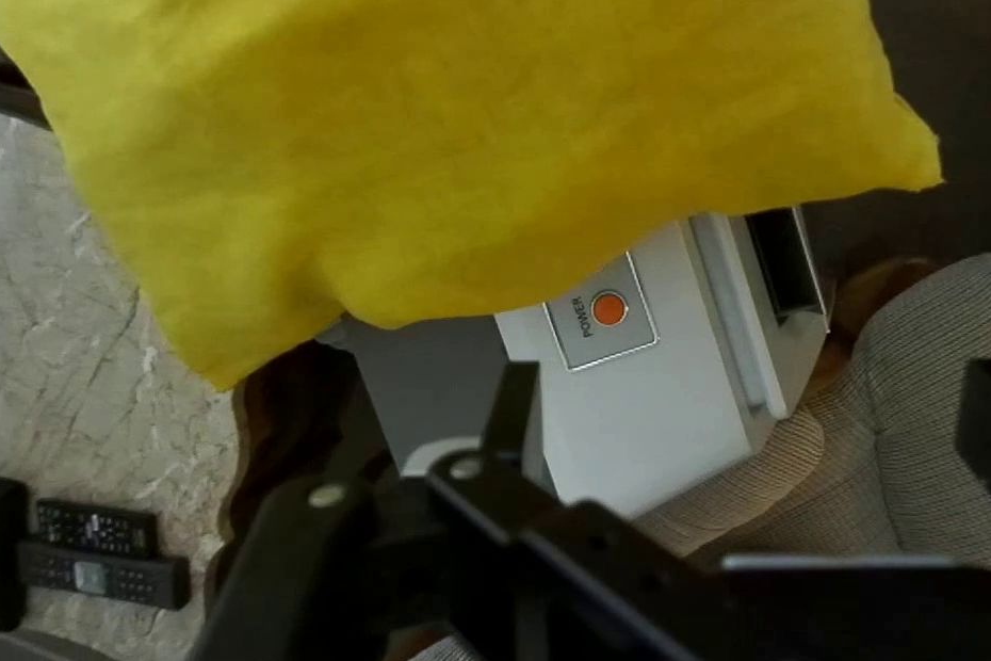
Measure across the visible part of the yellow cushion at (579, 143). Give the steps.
Real size ≈ 36.5 cm
Edge pixels: (60, 143), (938, 143)
Apparent size = 938 - 60 = 878 px
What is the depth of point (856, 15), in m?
0.266
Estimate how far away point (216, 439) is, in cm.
76.2
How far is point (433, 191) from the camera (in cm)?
26.9
